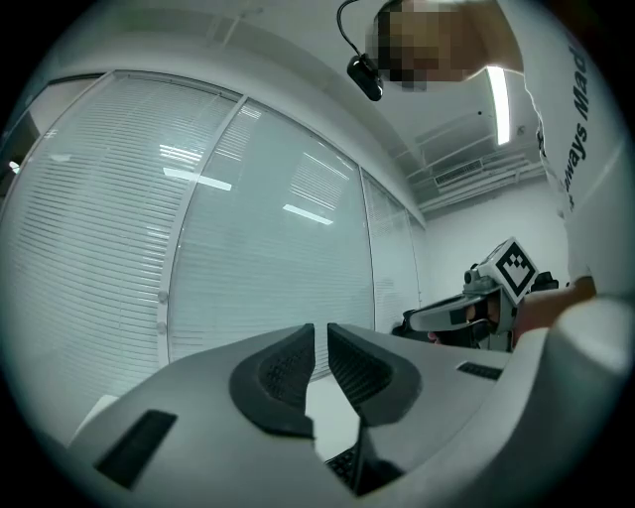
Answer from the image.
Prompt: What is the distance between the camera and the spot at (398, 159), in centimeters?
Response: Its depth is about 210.3 cm.

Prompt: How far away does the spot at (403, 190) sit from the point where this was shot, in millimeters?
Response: It's roughly 1982 mm from the lens.

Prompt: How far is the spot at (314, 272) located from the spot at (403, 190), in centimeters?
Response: 207.7 cm

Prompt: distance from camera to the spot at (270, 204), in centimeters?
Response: The spot at (270, 204) sits about 64.2 cm away.

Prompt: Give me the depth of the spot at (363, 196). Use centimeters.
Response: Approximately 116.4 cm.

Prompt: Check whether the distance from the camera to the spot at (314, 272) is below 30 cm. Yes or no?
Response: No

